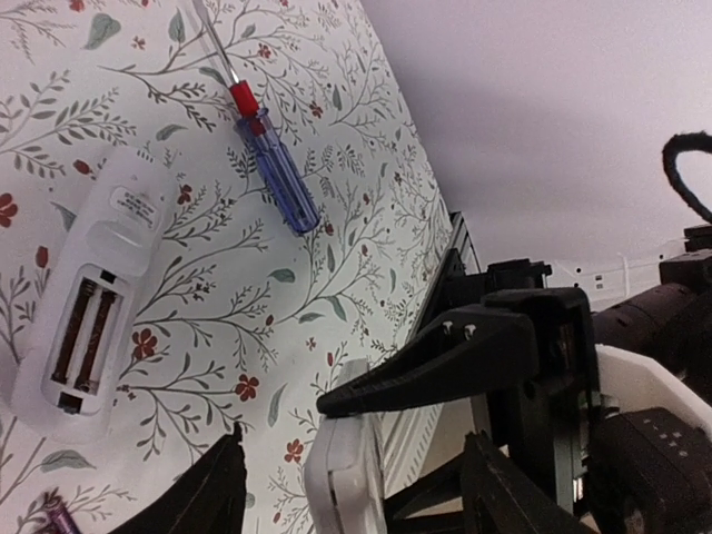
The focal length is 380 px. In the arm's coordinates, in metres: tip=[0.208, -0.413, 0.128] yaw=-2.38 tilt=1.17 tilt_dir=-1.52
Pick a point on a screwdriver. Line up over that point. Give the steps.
Screwdriver: at (280, 175)
Spot straight below the gripper: (346, 453)
Gap right in the picture ~ 0.073 m (as if seen from straight overhead; perspective puts the point's pixel left of the landing spot)
Gap up in the picture ~ 0.159 m
Picture right, in the arm's axes = (cos(yaw), sin(yaw)) = (cos(-2.38), sin(-2.38)) = (-0.724, -0.690)
Picture up, in the arm's axes = (-sin(yaw), cos(yaw)) = (0.690, -0.724)
Move = gap right * picture right + gap up * picture up = 0.073 * (-0.724, -0.690) + 0.159 * (0.690, -0.724) = (0.057, -0.165) m
Goal = tip + move = (0.208, -0.413) + (0.057, -0.165) = (0.265, -0.578) m
Distance to move = sqrt(0.057**2 + (-0.165)**2) = 0.175 m
Lined up before the move (within 0.02 m)? 0.175 >= 0.02, so no
